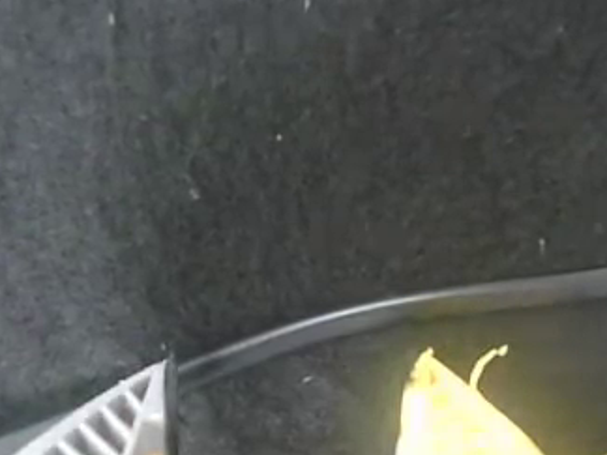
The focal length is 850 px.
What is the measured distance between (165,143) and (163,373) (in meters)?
0.033

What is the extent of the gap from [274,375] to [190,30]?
0.176 feet

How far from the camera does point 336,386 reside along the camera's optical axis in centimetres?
13.4

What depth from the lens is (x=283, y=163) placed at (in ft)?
0.413

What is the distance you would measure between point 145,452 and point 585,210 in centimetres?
7.3

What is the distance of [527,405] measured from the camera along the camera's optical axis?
0.136 m

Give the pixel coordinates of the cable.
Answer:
(435, 306)

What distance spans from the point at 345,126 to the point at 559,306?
0.142 ft

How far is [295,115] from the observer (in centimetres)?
12.4

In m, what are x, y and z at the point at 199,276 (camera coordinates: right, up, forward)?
(-0.016, -0.007, 0.129)

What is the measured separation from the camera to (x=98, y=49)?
12.1 centimetres

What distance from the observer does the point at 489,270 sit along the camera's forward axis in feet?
0.430

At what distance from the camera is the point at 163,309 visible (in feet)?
0.424

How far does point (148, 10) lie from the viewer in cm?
12.0

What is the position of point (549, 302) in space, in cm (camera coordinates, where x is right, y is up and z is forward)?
(3.8, -1.2, 13.3)
